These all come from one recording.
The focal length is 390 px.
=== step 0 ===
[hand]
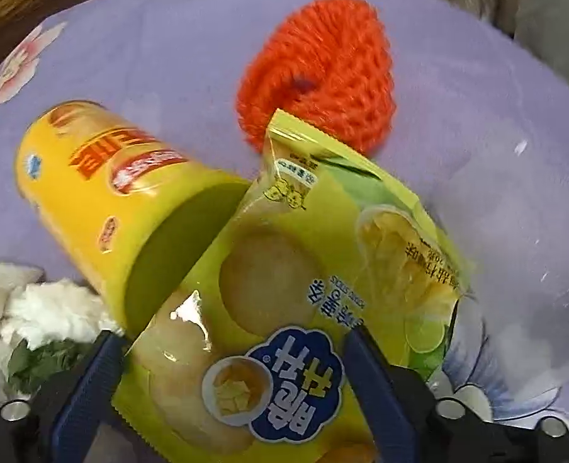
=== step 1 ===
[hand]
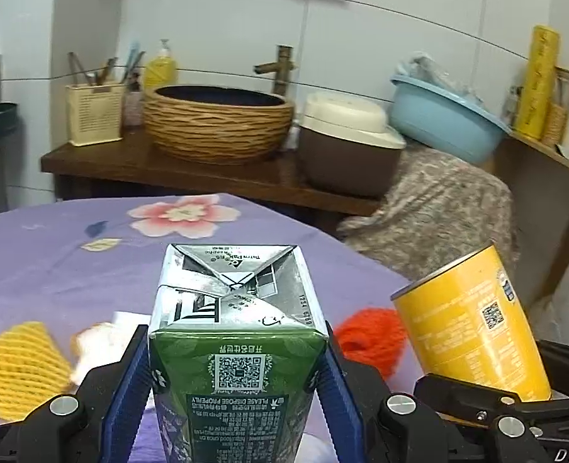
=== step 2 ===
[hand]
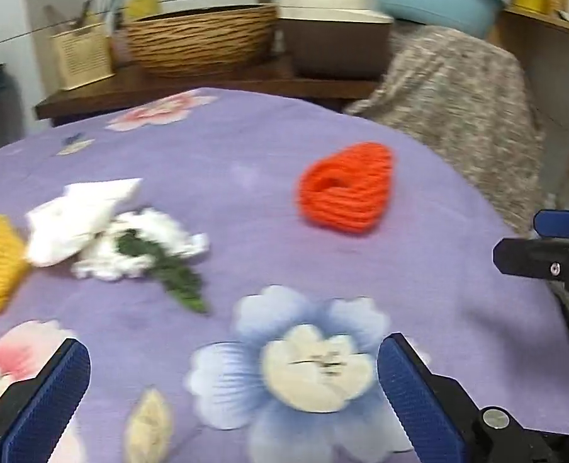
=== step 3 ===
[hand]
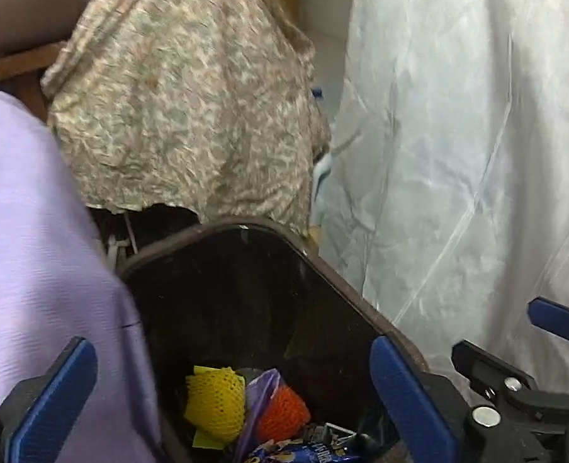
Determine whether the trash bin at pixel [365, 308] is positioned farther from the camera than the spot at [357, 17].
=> No
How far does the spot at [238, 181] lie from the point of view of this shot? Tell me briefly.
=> Looks like 84.5 centimetres.
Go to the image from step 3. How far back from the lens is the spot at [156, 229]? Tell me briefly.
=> Maybe 89.6 centimetres.
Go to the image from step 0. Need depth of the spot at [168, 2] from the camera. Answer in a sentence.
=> It's 26.3 centimetres away.
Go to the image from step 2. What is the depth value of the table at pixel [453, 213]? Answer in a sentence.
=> That's 32.8 centimetres.
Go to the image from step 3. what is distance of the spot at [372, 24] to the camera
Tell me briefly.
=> Estimated at 50.8 centimetres.
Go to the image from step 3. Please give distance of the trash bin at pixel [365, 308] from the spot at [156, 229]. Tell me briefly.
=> Best guess: 68.1 centimetres.
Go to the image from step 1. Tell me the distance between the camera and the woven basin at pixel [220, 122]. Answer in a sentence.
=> I'd say 77.8 centimetres.
